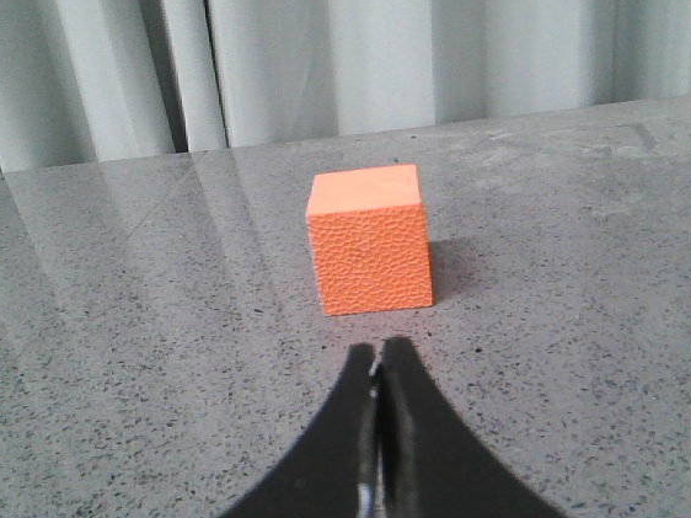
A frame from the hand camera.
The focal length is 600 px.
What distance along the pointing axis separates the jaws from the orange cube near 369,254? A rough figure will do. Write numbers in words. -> seven inches
